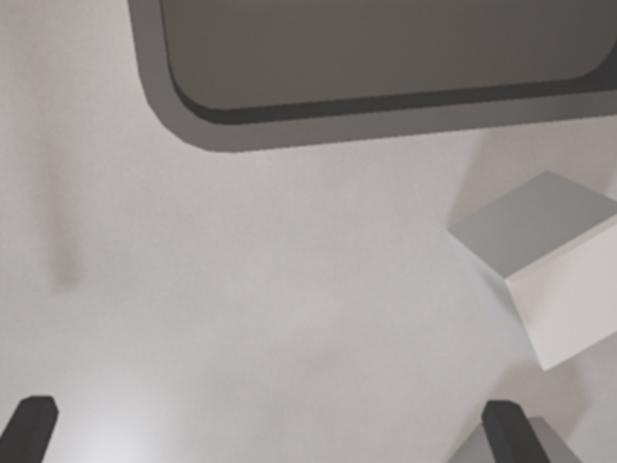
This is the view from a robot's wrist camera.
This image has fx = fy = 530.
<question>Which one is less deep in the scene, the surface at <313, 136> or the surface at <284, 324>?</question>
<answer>The surface at <313, 136></answer>
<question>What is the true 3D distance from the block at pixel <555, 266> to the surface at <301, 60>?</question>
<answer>~71 millimeters</answer>
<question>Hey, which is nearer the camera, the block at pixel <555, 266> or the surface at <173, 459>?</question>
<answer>The block at pixel <555, 266></answer>
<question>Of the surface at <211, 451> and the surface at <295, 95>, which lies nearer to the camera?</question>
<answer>The surface at <295, 95></answer>
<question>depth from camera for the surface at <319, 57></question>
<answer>~117 millimeters</answer>
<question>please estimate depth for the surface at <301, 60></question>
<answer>~116 millimeters</answer>
